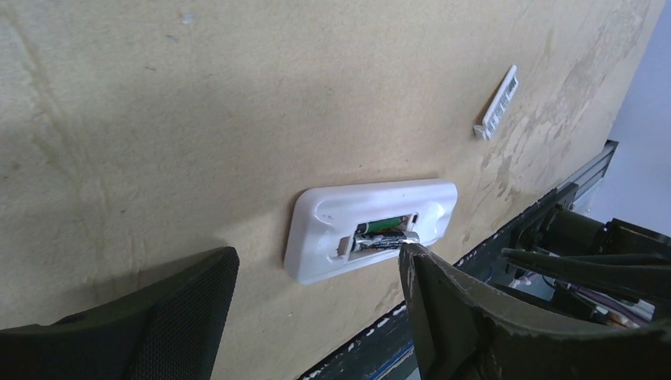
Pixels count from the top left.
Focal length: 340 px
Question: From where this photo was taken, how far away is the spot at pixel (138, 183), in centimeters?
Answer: 11.3

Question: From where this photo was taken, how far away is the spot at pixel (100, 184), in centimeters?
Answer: 10.6

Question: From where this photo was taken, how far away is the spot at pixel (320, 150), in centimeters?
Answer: 16.1

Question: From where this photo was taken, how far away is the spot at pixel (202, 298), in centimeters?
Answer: 11.4

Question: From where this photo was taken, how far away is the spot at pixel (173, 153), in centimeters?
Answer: 11.7

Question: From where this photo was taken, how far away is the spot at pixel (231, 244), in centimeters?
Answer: 14.8

